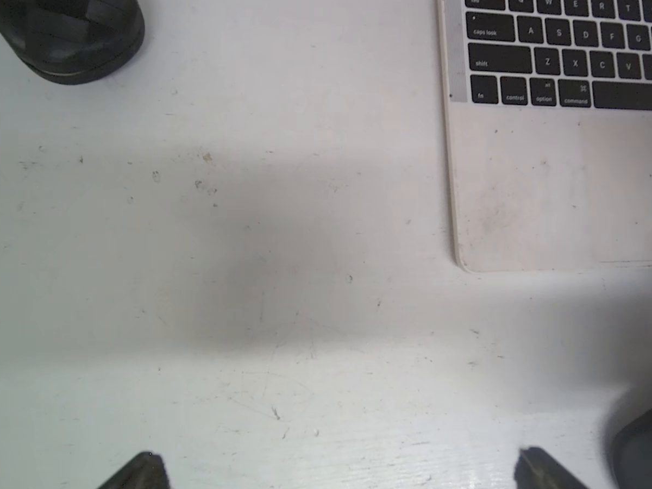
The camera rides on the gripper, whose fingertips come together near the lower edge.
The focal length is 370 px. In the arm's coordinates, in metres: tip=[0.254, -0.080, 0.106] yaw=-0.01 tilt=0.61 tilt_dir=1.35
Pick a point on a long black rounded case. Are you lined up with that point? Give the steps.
Long black rounded case: at (52, 6)
Spot straight below the gripper: (315, 387)
Gap right in the image ≈ -0.119 m
Gap up in the image ≈ 0.161 m
Image right, in the arm's axes = (cos(yaw), sin(yaw)) = (cos(-0.01), sin(-0.01)) = (1.000, -0.010)
Image up, in the arm's axes = (-sin(yaw), cos(yaw)) = (0.010, 1.000)
Move = gap right · image right + gap up · image up = -0.119 · (1.000, -0.010) + 0.161 · (0.010, 1.000) = (-0.117, 0.162) m
New position = tip + move = (0.254, -0.080) + (-0.117, 0.162) = (0.137, 0.082) m
Distance to move = √((-0.117)² + 0.162²) = 0.200 m
Lined up (within 0.02 m)? 0.200 ≥ 0.02, so no
